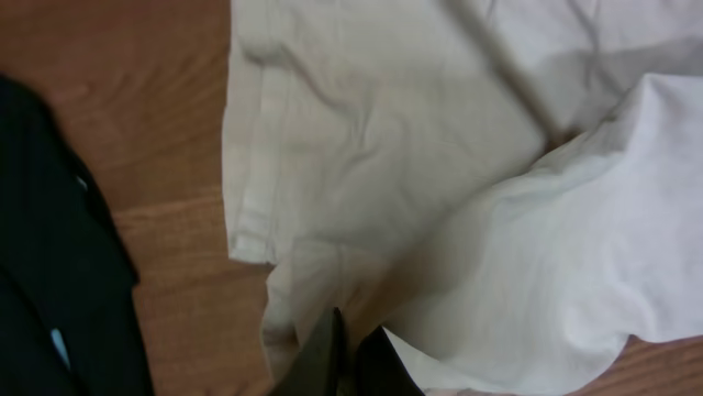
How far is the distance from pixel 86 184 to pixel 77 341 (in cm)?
13.0

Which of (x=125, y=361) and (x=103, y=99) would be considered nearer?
(x=125, y=361)

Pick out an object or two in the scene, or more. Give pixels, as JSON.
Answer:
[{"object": "pale cloth", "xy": [383, 131]}]

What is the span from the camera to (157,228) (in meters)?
0.30

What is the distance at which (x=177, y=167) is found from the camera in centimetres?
30.6

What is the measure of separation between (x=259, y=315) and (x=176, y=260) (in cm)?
8.5

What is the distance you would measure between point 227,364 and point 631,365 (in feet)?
1.03

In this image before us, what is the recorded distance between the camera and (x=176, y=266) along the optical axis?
0.30 meters

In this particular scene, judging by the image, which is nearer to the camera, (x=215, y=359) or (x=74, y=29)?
(x=215, y=359)

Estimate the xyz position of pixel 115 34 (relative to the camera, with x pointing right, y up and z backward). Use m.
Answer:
(-0.215, 0.149, -0.320)

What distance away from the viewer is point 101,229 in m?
0.29

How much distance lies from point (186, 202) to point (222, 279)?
73 millimetres

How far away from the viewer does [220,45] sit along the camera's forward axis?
0.31m

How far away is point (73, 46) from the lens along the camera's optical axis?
323 millimetres

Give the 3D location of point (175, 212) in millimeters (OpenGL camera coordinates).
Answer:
(-152, -12, -303)

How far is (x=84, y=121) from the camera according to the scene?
316mm

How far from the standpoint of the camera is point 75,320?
0.29 meters
